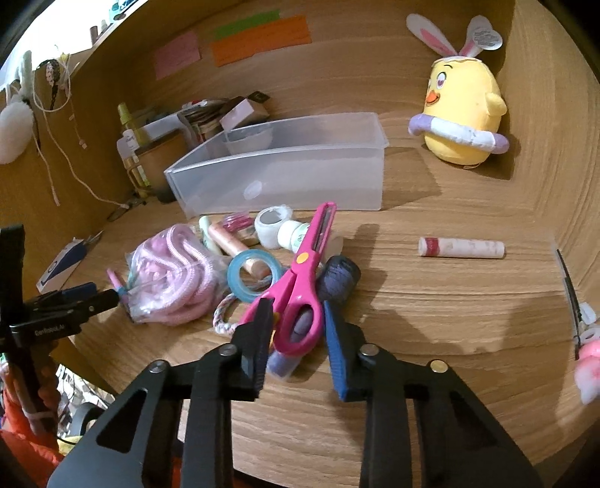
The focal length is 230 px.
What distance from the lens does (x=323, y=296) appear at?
0.133m

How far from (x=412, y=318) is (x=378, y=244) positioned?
3.03 inches

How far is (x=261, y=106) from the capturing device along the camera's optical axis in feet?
1.316

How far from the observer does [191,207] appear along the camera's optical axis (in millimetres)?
288

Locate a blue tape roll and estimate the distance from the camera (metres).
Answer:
[253, 276], 0.184 metres

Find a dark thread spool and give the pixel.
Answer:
(337, 277)

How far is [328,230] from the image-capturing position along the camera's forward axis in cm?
15.9

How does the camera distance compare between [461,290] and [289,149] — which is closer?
[461,290]

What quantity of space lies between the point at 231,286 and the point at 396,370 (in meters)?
0.127

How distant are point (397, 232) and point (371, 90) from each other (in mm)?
314

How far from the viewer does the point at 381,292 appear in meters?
0.157

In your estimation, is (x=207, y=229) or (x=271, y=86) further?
(x=271, y=86)

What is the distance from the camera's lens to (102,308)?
16.2 centimetres

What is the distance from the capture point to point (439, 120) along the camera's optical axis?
21.8cm

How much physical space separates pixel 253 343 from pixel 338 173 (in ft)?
0.579

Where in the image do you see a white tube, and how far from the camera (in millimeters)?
(461,247), 154 millimeters

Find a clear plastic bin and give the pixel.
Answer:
[285,169]

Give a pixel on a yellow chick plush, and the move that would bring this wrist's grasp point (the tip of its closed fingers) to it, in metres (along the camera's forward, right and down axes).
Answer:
(463, 112), offset (0.070, 0.213, -0.211)

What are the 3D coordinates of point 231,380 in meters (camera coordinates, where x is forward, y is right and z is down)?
(0.066, -0.021, 0.044)

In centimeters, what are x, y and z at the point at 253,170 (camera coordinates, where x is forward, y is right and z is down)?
(22.7, -4.3, -8.1)

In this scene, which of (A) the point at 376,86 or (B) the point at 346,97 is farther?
(B) the point at 346,97

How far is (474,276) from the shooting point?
0.471ft
